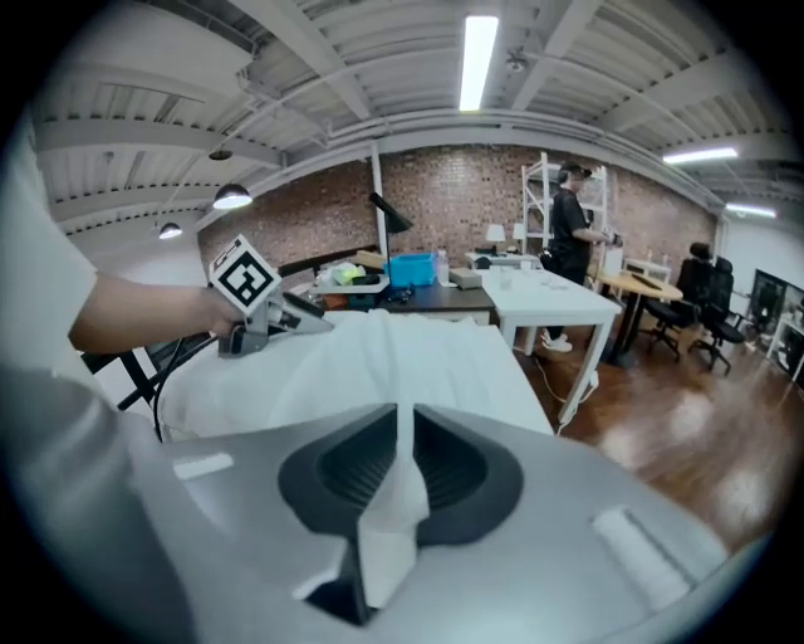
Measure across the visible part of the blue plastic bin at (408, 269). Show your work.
Real size ≈ 25.2 cm
Opposite edges: (391, 271), (434, 269)
Size in pixels = √((434 − 391)² + (271 − 269)²) = 43 px
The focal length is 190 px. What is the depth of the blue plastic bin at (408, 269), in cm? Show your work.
Depth = focal length × real size ÷ size in pixels = 190 × 25.2 ÷ 43 = 111.3 cm
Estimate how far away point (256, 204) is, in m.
2.974
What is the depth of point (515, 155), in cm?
200.7
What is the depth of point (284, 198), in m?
2.854
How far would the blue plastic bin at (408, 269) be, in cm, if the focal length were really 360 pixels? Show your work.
Depth = focal length × real size ÷ size in pixels = 360 × 25.2 ÷ 43 = 211.0 cm
